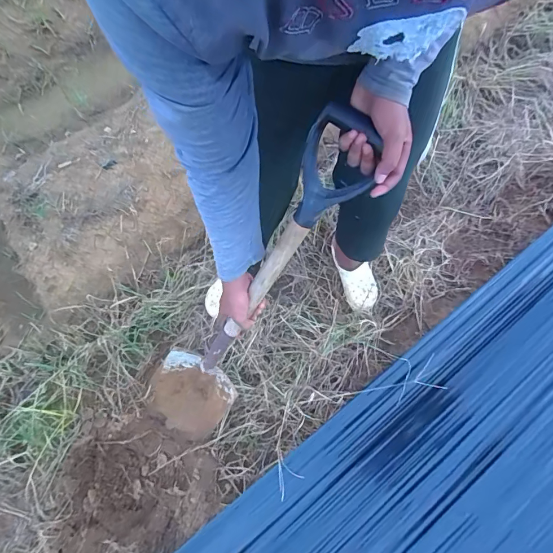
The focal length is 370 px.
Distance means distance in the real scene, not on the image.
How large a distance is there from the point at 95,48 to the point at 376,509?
2202 mm

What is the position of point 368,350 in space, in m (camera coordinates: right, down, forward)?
(0.273, 0.219, 1.106)

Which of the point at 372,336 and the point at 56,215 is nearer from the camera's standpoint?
the point at 372,336

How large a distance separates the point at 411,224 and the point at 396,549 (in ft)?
3.160

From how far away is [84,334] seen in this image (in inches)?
44.88

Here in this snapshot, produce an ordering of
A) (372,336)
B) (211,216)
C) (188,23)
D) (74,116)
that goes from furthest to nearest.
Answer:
(74,116) → (372,336) → (211,216) → (188,23)

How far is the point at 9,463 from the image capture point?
1066 mm

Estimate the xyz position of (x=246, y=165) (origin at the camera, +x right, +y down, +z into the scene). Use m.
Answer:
(-0.039, -0.145, 0.485)

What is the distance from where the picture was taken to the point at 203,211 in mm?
545

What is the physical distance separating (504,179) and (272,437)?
117.2 centimetres

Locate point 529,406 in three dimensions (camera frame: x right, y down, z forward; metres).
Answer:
(0.611, 0.314, 0.897)

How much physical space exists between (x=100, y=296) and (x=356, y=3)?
3.735 ft

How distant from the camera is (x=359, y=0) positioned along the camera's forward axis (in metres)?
0.275

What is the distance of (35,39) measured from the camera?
1762mm

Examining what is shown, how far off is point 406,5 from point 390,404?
0.891 m

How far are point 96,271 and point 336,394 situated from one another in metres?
0.858

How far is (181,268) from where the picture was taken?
122.7 cm

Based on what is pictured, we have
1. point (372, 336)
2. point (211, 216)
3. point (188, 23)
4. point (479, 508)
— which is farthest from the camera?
point (372, 336)

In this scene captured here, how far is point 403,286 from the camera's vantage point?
1.169 m

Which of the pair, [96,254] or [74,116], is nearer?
[96,254]

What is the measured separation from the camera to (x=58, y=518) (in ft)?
3.292

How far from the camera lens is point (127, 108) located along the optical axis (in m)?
1.453
